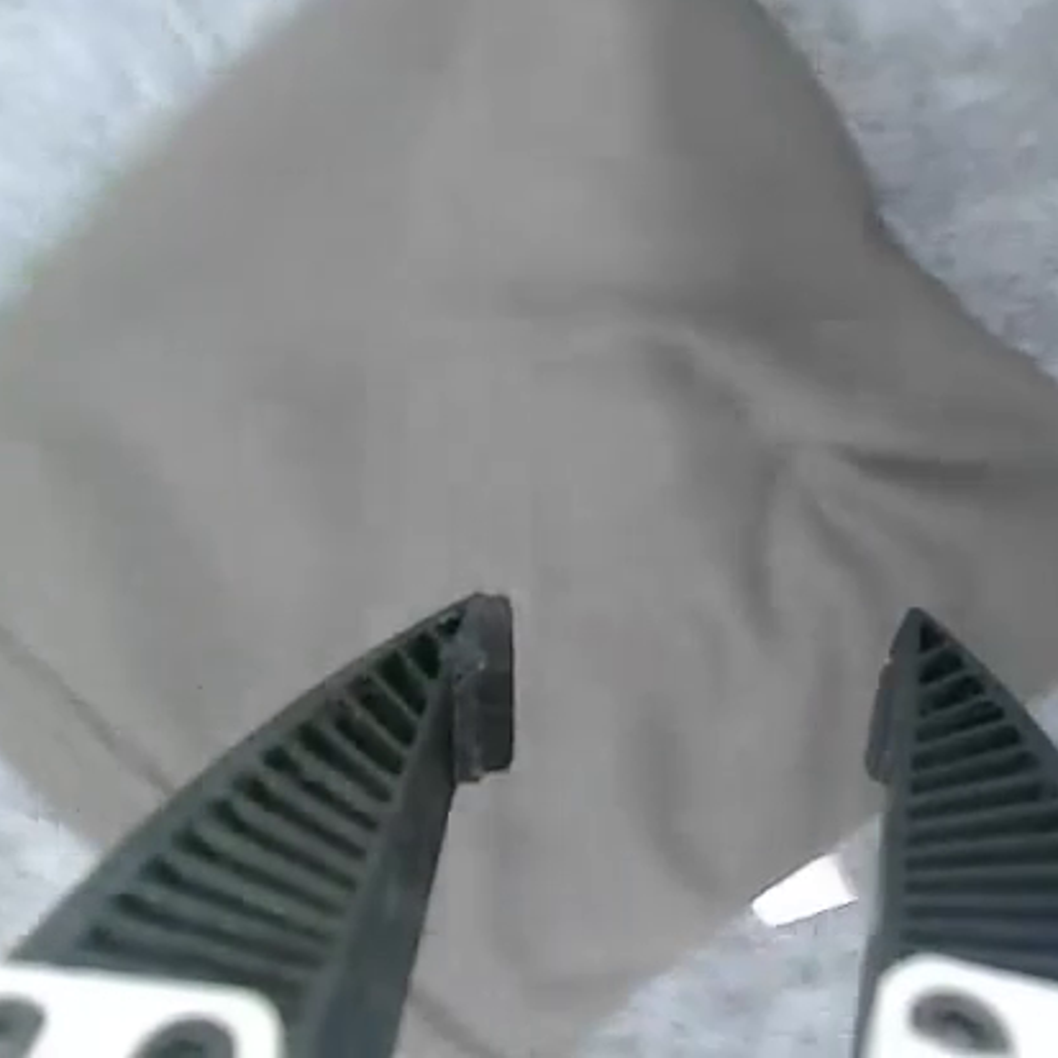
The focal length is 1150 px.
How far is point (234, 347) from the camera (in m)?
0.210
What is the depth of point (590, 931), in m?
0.231
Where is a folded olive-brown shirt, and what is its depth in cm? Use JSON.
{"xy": [498, 341], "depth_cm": 20.8}
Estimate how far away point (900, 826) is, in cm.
9.4
